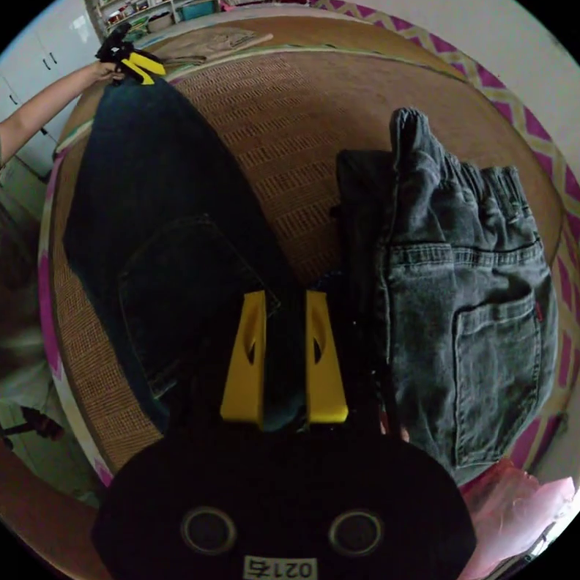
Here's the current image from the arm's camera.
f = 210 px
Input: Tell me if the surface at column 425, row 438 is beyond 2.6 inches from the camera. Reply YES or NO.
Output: YES.
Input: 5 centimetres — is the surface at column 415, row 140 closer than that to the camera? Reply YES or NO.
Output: NO.
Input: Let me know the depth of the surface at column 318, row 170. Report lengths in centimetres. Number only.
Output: 27.6
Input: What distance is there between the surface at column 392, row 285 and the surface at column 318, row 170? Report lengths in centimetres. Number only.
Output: 22.8
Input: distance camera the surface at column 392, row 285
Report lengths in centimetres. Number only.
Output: 12.9
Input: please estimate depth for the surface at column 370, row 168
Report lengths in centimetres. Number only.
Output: 15.3
